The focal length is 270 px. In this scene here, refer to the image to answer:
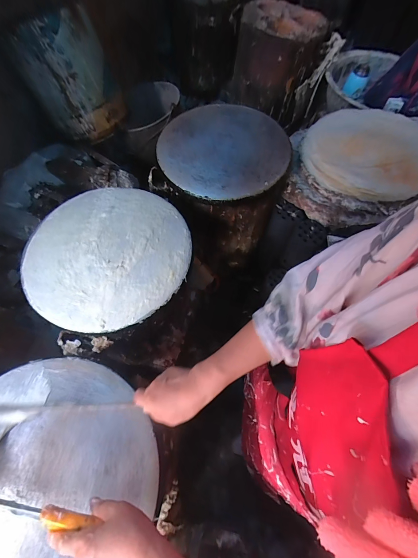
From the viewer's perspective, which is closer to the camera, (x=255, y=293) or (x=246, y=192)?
(x=246, y=192)

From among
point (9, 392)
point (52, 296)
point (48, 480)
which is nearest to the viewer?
point (48, 480)

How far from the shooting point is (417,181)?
2.442 feet

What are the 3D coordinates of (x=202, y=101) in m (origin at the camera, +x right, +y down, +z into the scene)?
(-0.037, -1.008, 1.517)

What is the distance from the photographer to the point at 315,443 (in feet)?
0.939

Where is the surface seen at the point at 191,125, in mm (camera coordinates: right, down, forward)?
(-52, -442, 772)

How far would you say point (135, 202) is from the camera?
2.187ft

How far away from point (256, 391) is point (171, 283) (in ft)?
1.081

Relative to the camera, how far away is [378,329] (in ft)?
0.750

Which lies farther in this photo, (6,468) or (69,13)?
(69,13)

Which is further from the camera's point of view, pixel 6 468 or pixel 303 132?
pixel 303 132

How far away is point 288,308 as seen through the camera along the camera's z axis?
1.231 ft

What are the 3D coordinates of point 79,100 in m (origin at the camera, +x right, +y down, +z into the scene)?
(-0.408, -0.561, 0.838)

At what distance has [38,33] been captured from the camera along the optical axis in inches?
27.77

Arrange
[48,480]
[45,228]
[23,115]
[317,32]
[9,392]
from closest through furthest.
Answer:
[48,480]
[9,392]
[45,228]
[23,115]
[317,32]

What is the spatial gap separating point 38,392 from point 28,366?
61 millimetres

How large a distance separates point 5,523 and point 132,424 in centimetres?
20.9

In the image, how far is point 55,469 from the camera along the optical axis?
0.419 metres

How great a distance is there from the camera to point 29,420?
44.8 centimetres

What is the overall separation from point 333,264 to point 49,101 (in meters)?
0.995

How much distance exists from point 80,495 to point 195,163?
0.731 m

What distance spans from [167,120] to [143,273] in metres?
0.712

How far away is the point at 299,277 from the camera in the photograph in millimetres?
377
